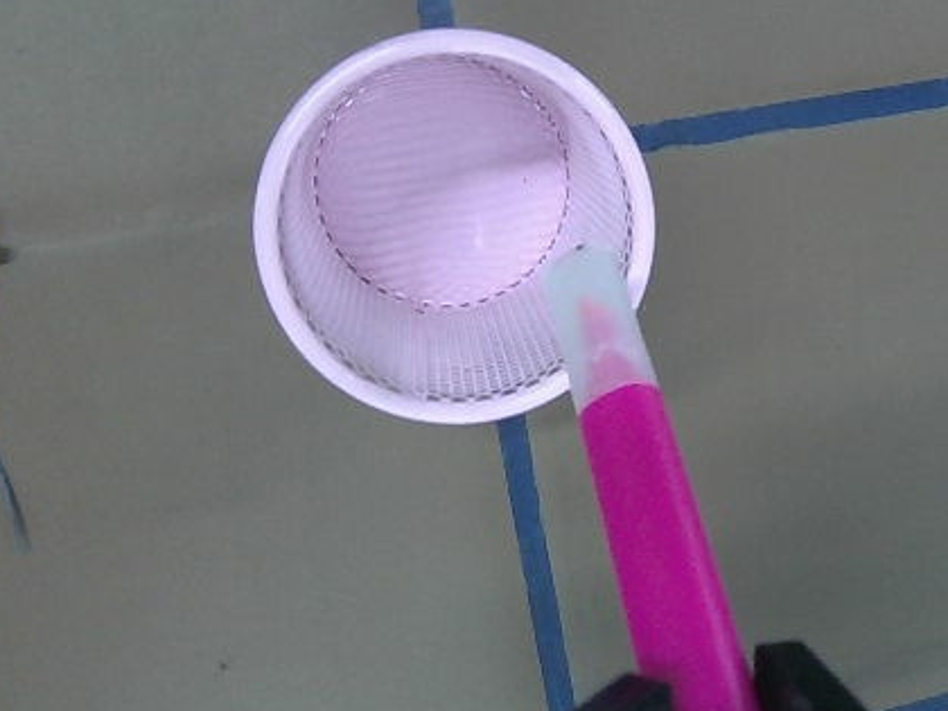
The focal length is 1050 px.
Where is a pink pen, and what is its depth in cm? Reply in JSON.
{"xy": [676, 601], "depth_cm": 15.7}
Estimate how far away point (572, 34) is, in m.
0.330
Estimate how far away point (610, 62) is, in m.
0.334
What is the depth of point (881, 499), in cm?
39.6
